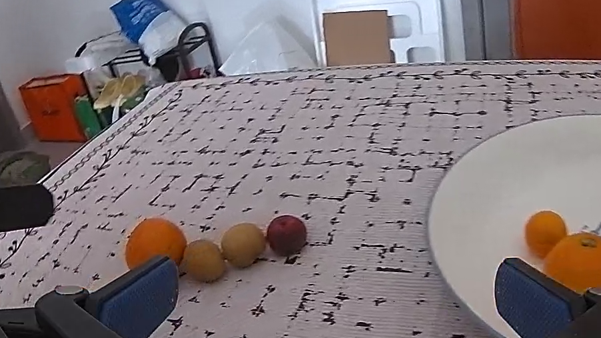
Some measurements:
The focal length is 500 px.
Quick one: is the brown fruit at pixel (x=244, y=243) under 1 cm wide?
no
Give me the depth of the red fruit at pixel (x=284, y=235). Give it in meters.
around 0.300 m
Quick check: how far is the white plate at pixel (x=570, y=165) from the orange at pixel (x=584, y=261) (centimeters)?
around 10.6 cm
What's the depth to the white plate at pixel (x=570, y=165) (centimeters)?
around 29.9 cm
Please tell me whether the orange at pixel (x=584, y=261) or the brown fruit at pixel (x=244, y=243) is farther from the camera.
the brown fruit
